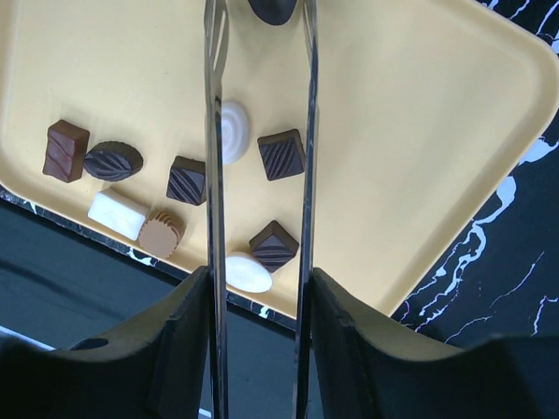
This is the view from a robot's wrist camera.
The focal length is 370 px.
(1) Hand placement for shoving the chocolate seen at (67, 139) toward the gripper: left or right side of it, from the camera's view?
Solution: left
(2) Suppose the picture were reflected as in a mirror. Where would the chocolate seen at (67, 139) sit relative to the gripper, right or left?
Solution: right
